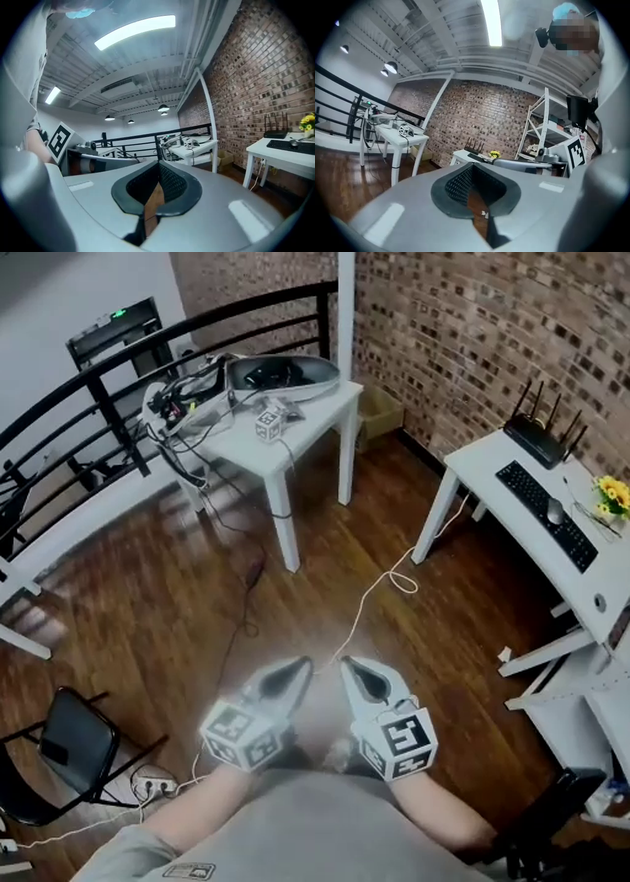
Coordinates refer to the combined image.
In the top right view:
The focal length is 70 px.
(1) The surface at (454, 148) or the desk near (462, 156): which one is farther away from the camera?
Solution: The surface at (454, 148)
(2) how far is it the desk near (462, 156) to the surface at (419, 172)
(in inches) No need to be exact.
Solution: 40 inches
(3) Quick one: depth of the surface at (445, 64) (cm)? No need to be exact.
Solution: 174 centimetres
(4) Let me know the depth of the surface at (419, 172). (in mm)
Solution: 1075 millimetres
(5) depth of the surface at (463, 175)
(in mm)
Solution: 83 millimetres
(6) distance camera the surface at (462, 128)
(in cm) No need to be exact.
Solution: 155 centimetres
